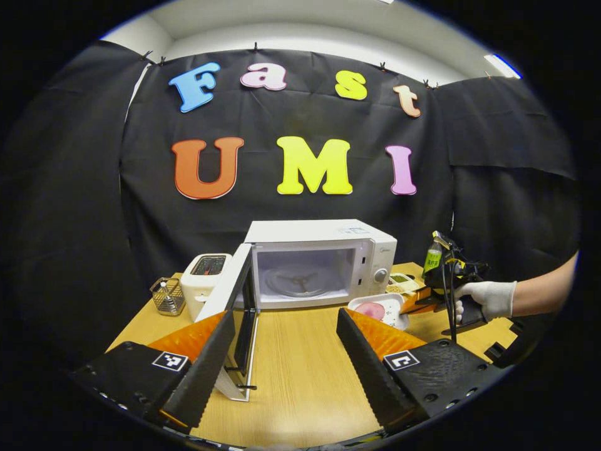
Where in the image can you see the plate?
(377, 309)

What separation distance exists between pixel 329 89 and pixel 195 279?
1.067 meters

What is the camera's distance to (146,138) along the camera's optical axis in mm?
589

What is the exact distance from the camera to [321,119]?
2.657ft

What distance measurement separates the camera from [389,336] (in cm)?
9.7

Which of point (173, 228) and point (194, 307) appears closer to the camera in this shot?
point (194, 307)

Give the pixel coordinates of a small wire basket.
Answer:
(168, 295)

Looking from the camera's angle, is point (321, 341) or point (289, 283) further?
point (289, 283)

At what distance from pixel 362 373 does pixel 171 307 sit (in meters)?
0.541

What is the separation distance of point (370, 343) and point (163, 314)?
57.7cm

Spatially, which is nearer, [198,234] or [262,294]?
[262,294]

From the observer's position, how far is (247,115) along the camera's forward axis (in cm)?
72.9

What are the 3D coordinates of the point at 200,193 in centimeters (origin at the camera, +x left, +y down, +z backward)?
(40.0, -14.5, -72.0)

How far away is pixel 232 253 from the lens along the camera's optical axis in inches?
31.01

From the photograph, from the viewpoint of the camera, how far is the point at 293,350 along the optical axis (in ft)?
1.197

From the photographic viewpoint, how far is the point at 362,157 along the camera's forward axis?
870mm

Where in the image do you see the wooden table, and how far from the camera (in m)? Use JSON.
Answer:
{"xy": [293, 369], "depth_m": 0.304}

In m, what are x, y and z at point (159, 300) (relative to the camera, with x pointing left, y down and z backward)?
(0.382, 0.233, -0.413)

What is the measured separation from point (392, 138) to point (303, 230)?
770 mm

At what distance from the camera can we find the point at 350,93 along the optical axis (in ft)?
2.628

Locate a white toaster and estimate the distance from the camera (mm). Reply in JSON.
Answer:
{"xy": [205, 275], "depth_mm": 418}

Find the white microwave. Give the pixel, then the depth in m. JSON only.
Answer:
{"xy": [324, 260], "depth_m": 0.686}
